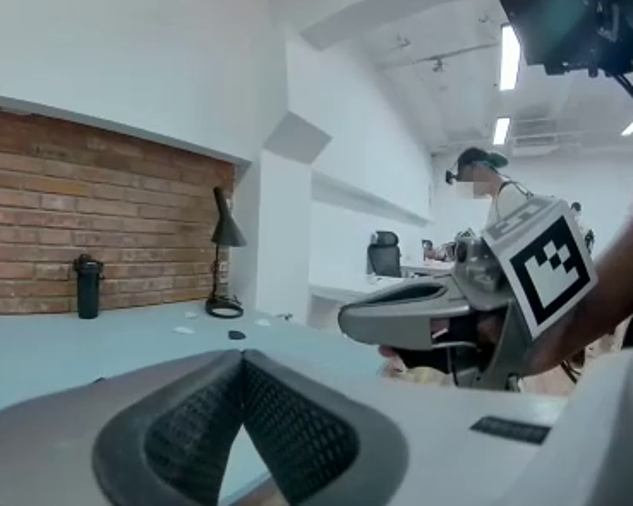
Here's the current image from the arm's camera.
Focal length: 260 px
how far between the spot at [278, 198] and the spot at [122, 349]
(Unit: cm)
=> The vector from the spot at [278, 198] to the spot at [122, 349] has a length of 92.1cm.
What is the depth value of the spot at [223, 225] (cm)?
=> The camera sees the spot at [223, 225] at a depth of 95.2cm.
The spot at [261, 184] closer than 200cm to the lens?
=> yep
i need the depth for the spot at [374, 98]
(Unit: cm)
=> Looking through the camera, the spot at [374, 98] is about 271.8cm away.
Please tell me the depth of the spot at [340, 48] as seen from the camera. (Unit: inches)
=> The spot at [340, 48] appears at a camera distance of 80.2in.
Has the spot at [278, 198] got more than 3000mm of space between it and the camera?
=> nope
